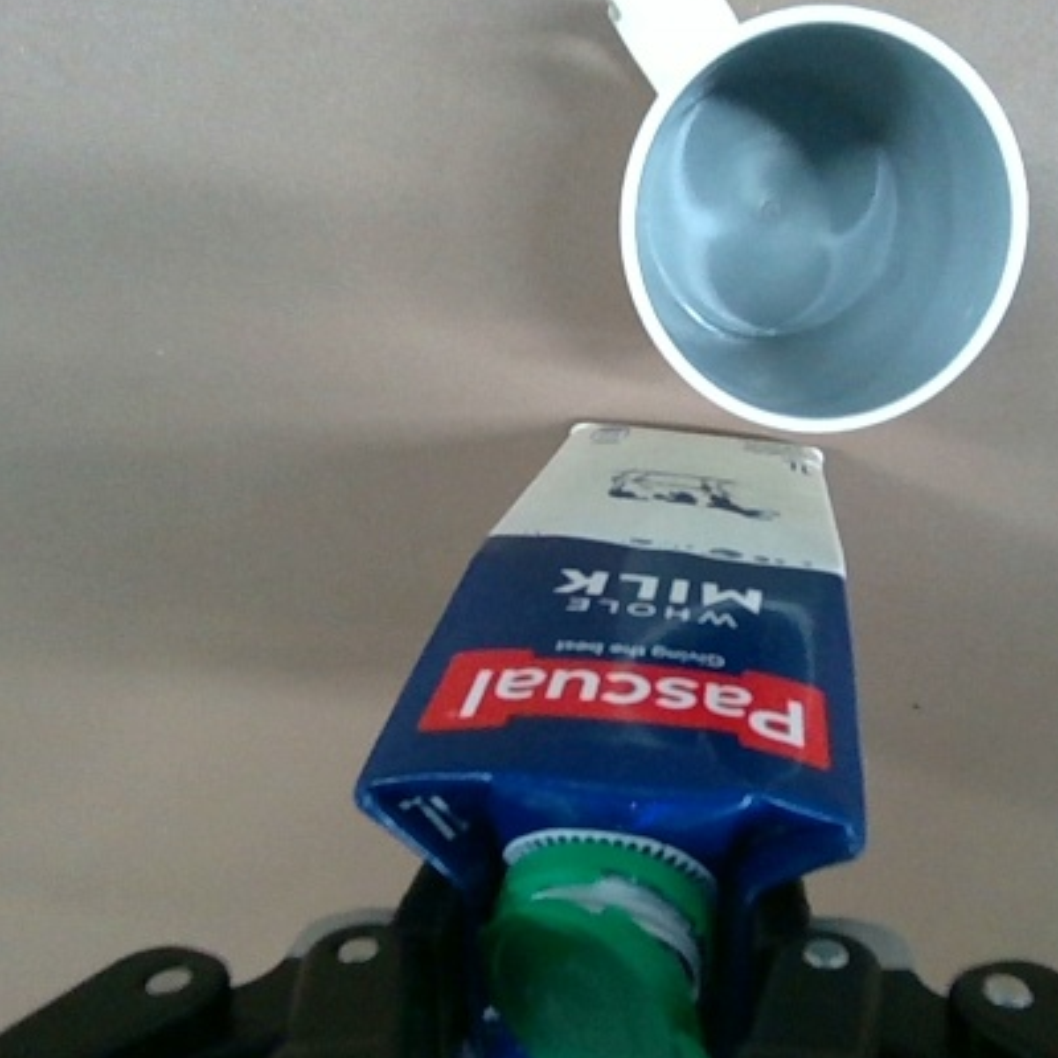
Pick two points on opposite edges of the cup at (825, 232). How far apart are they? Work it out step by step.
True size ≈ 8.4 cm
Opposite edges: (808, 6), (840, 431)
Size in the image = sqrt((840 - 808)^2 + (431 - 6)^2) = 426 px
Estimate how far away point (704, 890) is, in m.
0.131
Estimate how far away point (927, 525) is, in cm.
32.2
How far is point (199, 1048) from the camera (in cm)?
10.5
